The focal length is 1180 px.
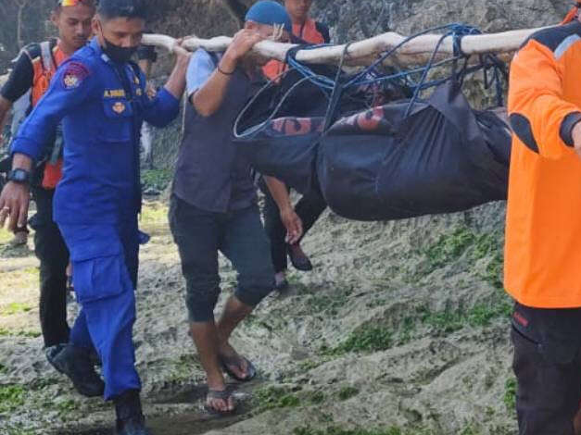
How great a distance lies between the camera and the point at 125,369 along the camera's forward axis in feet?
16.7

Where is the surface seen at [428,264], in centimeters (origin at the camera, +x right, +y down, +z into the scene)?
(90, 30, 764)

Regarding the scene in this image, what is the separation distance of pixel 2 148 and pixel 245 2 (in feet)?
10.9

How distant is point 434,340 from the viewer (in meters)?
6.00

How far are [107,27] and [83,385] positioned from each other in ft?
5.69

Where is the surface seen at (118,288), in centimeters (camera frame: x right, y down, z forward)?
(-70, 29, 516)

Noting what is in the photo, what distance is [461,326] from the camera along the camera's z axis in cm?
622

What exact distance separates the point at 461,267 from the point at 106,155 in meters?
2.78

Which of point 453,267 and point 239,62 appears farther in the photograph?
point 453,267

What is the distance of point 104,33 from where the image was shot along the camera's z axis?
212 inches

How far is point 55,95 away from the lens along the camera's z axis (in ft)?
17.2

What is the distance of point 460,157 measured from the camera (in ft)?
13.8

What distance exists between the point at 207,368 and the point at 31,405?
901 mm

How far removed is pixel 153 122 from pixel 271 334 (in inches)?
72.1

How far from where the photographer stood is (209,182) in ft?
18.3

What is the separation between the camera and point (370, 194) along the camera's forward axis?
14.8ft

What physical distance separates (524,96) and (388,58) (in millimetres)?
2416

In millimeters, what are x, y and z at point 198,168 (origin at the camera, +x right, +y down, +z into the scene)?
(-410, -229, 5568)

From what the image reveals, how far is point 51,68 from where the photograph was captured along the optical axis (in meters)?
6.91
